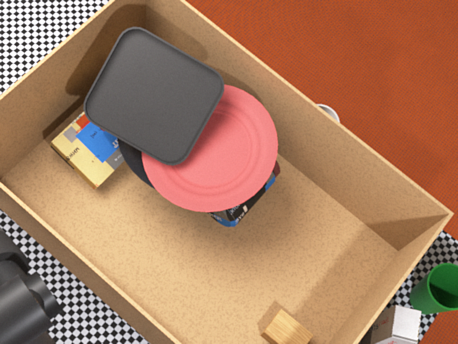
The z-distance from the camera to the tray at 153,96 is 106 centimeters.
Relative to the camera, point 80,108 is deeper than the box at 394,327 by 25 centimeters.
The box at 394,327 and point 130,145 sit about 47 centimeters from each other.
